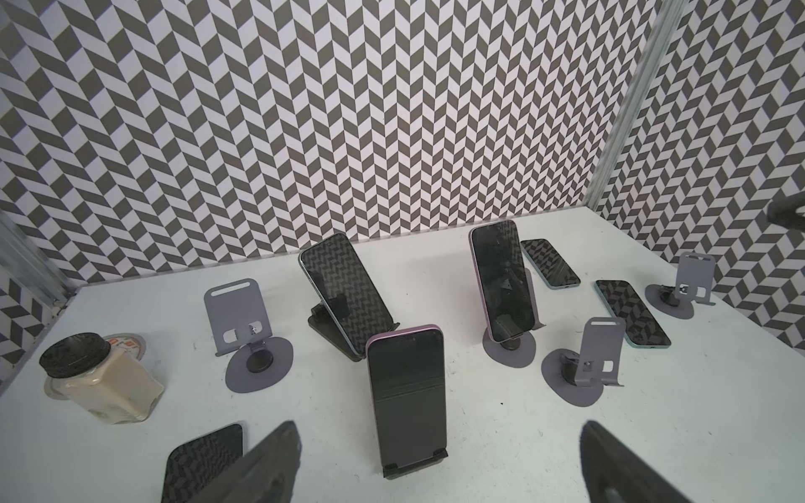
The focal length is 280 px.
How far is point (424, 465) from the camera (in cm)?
31.4
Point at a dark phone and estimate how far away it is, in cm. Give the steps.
Location: (331, 264)
Opposite edges: (325, 307), (371, 280)
Size in pixels = sqrt((371 - 325)**2 + (307 - 280)**2) = 53 px
Actual size ~ 7.1 cm
Depth = focal length * actual size / size in pixels = 280 * 7.1 / 53 = 37.5 cm
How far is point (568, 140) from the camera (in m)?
0.69
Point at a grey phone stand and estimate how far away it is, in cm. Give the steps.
Location: (577, 379)
Opposite edges: (556, 393), (624, 336)
Size in pixels = sqrt((624 - 556)**2 + (393 - 336)**2) = 89 px
Actual size ~ 11.7 cm
Depth = focal length * actual size / size in pixels = 280 * 11.7 / 89 = 36.8 cm
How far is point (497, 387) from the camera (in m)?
0.40
